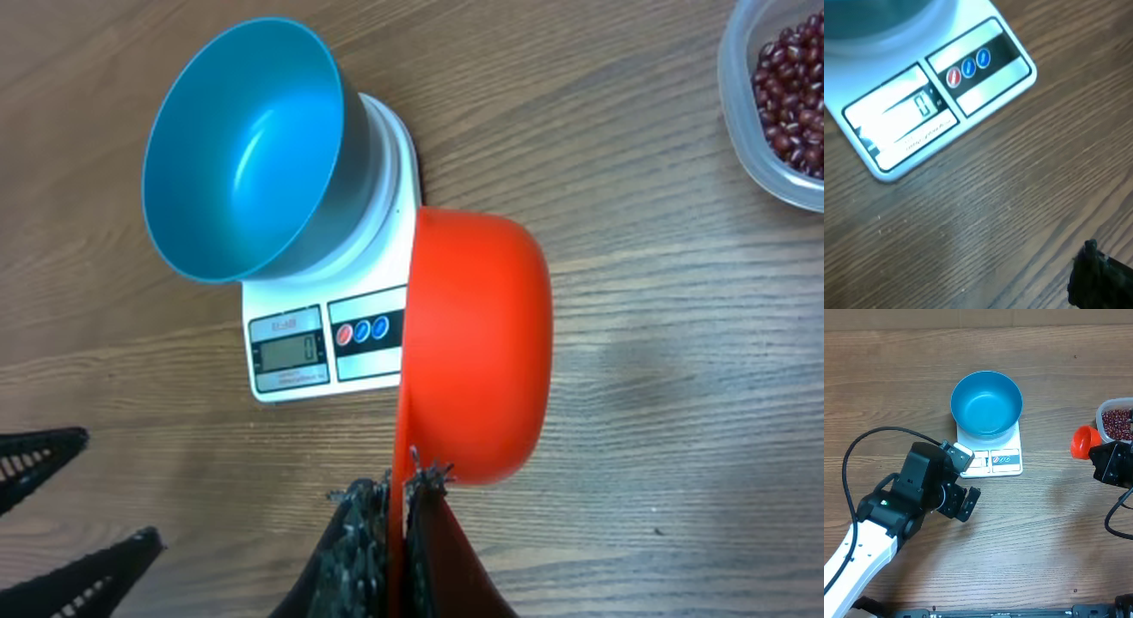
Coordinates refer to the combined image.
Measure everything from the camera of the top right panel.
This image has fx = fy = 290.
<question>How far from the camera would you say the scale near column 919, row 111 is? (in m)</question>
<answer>0.211 meters.</answer>
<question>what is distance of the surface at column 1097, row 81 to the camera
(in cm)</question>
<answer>Roughly 26.8 centimeters from the viewpoint.</answer>
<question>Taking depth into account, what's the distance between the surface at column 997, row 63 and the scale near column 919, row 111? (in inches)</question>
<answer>Somewhere around 2.8 inches.</answer>
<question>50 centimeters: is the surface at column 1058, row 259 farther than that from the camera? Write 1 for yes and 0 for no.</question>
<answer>0</answer>
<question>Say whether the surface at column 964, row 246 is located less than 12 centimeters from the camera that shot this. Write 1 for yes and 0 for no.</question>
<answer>0</answer>
